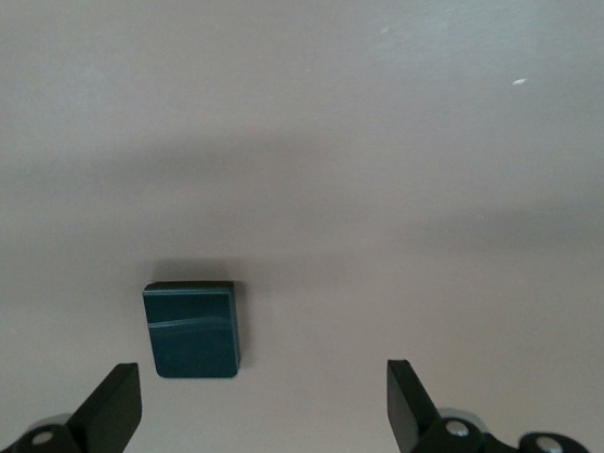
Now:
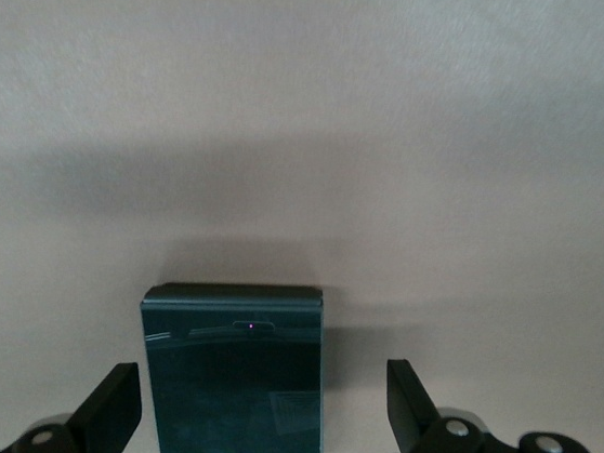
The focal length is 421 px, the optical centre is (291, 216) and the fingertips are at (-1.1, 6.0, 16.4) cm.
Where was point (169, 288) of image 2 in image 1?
[162, 284]
